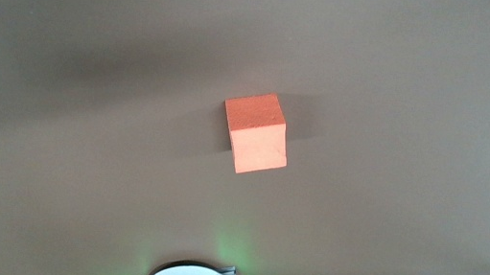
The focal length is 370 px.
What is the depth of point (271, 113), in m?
0.41
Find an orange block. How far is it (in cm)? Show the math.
Pixel: (256, 121)
Edges: (252, 96), (263, 168)
Size in the image = √((263 − 252)² + (168 − 96)²) = 73 px
Real size ≈ 8.4 cm
Depth = focal length × real size / size in the image = 370 × 8.4 / 73 = 42.6 cm
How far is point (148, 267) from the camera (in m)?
0.65
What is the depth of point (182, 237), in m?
0.60
